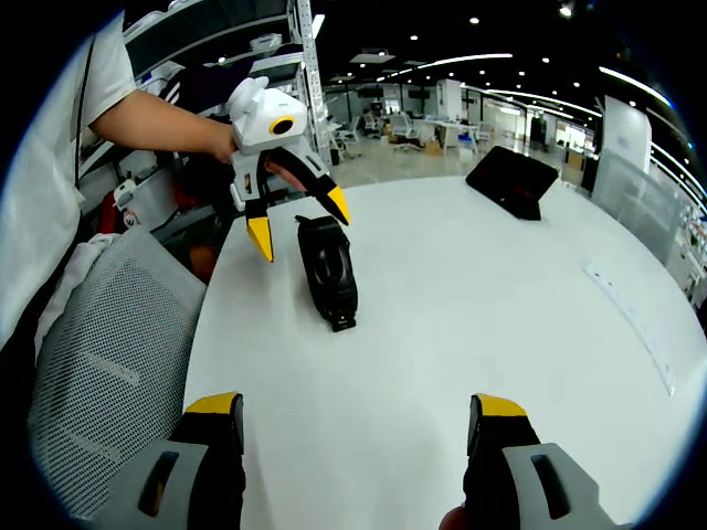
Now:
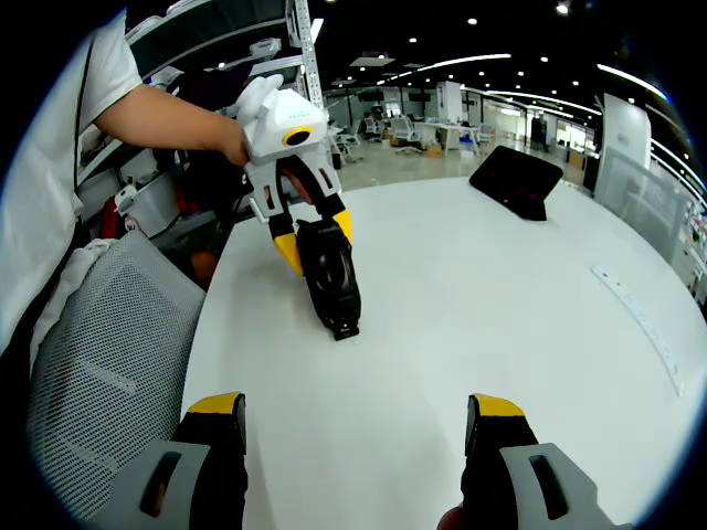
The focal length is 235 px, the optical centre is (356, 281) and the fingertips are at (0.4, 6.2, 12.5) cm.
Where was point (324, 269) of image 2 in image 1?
[323, 264]
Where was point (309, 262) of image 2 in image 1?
[310, 257]
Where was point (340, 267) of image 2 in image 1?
[339, 262]
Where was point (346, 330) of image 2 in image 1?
[343, 322]
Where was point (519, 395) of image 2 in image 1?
[512, 394]
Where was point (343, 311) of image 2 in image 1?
[340, 304]
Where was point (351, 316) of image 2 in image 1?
[348, 309]
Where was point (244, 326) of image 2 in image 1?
[244, 321]
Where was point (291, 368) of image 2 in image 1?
[290, 360]
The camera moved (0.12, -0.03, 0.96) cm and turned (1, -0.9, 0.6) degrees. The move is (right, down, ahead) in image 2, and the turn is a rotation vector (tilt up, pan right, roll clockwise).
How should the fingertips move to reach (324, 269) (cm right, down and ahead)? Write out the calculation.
Same point in image 1: (323, 264)
Lens distortion: small
Corrected for the turn = (323, 264) rotated by (-1, 0.9, -0.6) degrees = (327, 268)
Parallax in x = 327 − 324 = 3 px, too small to triangulate
Estimated depth ≈ 19.4 cm
Right of the camera = (x − centre x) × depth / focal length = (324 − 356) × 19.4 / 235 = -2.6 cm
Down from the camera = (y − centre y) × depth / focal length = (269 − 281) × 19.4 / 235 = -1.0 cm
Offset = (right, down, depth) − fingertips = (-2.6, -1.0, 19.4) − (0.4, 6.2, 12.5) = (-3.0, -7.2, 6.9) cm
Would closing now pinch that exact spot? no
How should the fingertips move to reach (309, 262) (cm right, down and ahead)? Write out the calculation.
Same point in image 1: (310, 257)
Lens distortion: small
Corrected for the turn = (310, 257) rotated by (-1, 0.9, -0.6) degrees = (314, 262)
Parallax in x = 314 − 309 = 5 px, too small to triangulate
Estimated depth ≈ 20.1 cm
Right of the camera = (x − centre x) × depth / focal length = (309 − 356) × 20.1 / 235 = -4.0 cm
Down from the camera = (y − centre y) × depth / focal length = (262 − 281) × 20.1 / 235 = -1.6 cm
Offset = (right, down, depth) − fingertips = (-4.0, -1.6, 20.1) − (0.4, 6.2, 12.5) = (-4.4, -7.8, 7.6) cm
Would closing now pinch that exact spot? no
